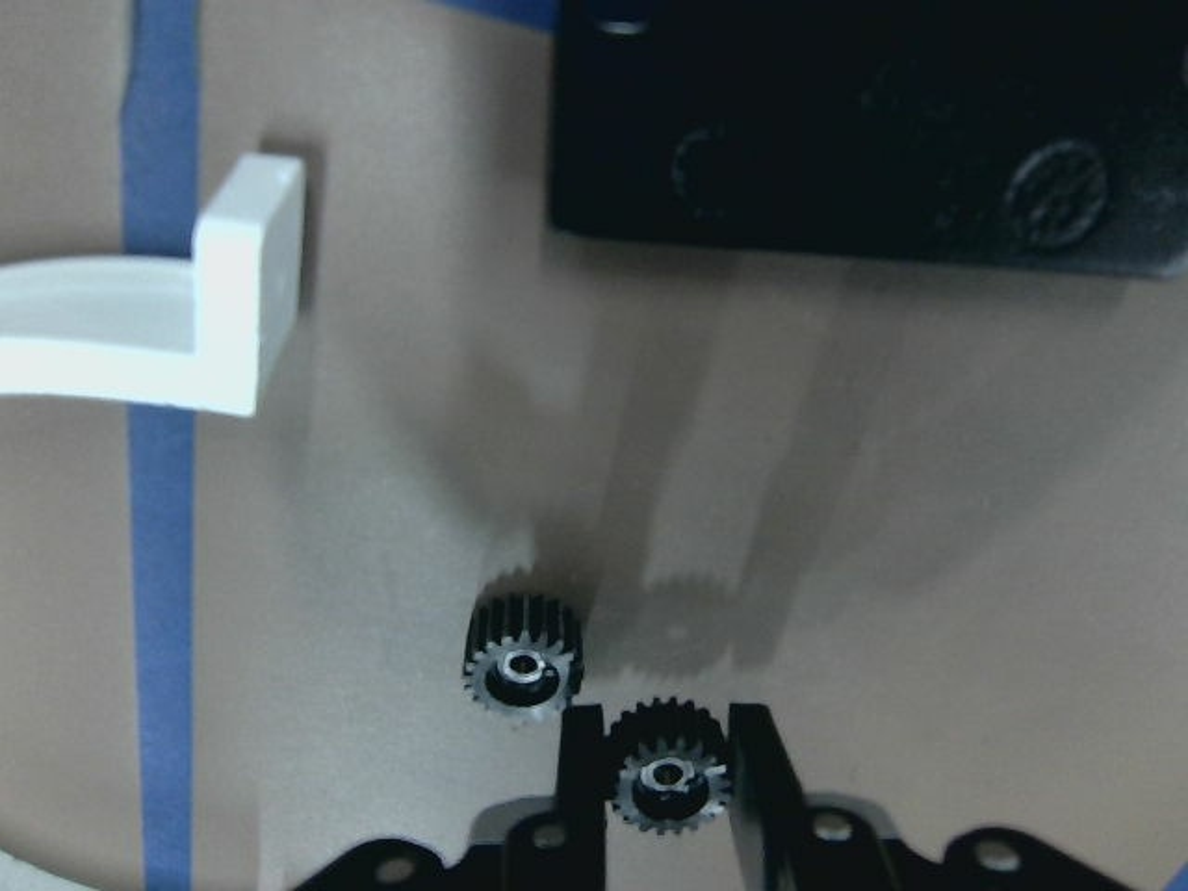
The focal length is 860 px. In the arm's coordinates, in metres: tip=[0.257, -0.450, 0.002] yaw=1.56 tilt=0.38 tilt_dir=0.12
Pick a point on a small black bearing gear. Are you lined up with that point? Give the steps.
Small black bearing gear: at (667, 773)
Where the gripper would land: (665, 757)
Offset right in the image ≈ -0.001 m
Offset up in the image ≈ 0.006 m
Image right, in the arm's axes = (cos(yaw), sin(yaw)) = (cos(1.56), sin(1.56)) = (0.011, 1.000)
Image up, in the arm's axes = (-sin(yaw), cos(yaw)) = (-1.000, 0.011)
Move = offset right * image right + offset up * image up = -0.001 * (0.011, 1.000) + 0.006 * (-1.000, 0.011) = (-0.006, -0.001) m
Target = tip + move = (0.257, -0.450) + (-0.006, -0.001) = (0.251, -0.451) m
Distance to move = sqrt((-0.006)^2 + (-0.001)^2) = 0.006 m
Lined up (within 0.02 m)? 0.006 < 0.02, so yes
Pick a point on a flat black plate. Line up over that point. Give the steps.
Flat black plate: at (873, 129)
Where the gripper would land: (665, 757)
Offset right in the image ≈ 0.024 m
Offset up in the image ≈ 0.111 m
Image right, in the arm's axes = (cos(yaw), sin(yaw)) = (cos(1.56), sin(1.56)) = (0.011, 1.000)
Image up, in the arm's axes = (-sin(yaw), cos(yaw)) = (-1.000, 0.011)
Move = offset right * image right + offset up * image up = 0.024 * (0.011, 1.000) + 0.111 * (-1.000, 0.011) = (-0.111, 0.025) m
Target = tip + move = (0.257, -0.450) + (-0.111, 0.025) = (0.146, -0.425) m
Distance to move = sqrt((-0.111)^2 + 0.025^2) = 0.114 m
Lined up before moving (within 0.02 m)? 0.114 >= 0.02, so no
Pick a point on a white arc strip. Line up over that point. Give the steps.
White arc strip: at (242, 279)
Where the gripper would land: (665, 757)
Offset right in the image ≈ -0.050 m
Offset up in the image ≈ 0.099 m
Image right, in the arm's axes = (cos(yaw), sin(yaw)) = (cos(1.56), sin(1.56)) = (0.011, 1.000)
Image up, in the arm's axes = (-sin(yaw), cos(yaw)) = (-1.000, 0.011)
Move = offset right * image right + offset up * image up = -0.050 * (0.011, 1.000) + 0.099 * (-1.000, 0.011) = (-0.100, -0.049) m
Target = tip + move = (0.257, -0.450) + (-0.100, -0.049) = (0.157, -0.499) m
Distance to move = sqrt((-0.100)^2 + (-0.049)^2) = 0.111 m
Lined up before moving (within 0.02 m)? 0.111 >= 0.02, so no
